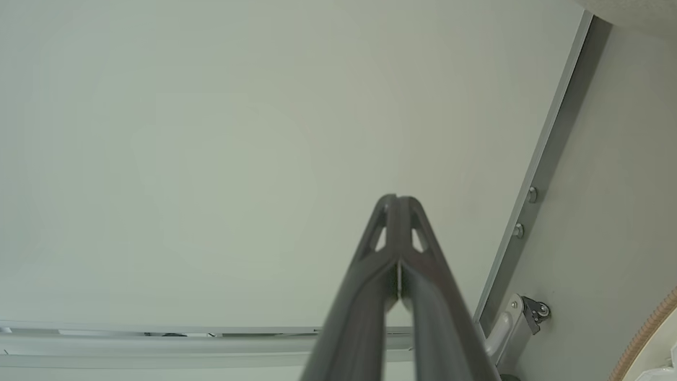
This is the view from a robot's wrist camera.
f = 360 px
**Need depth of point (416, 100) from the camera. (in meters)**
The camera is 0.631 m from point (416, 100).

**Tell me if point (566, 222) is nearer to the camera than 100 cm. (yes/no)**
Yes

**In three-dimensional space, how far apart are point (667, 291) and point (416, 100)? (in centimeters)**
roughly 49.1 cm

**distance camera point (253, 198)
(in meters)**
0.731 m, roughly.

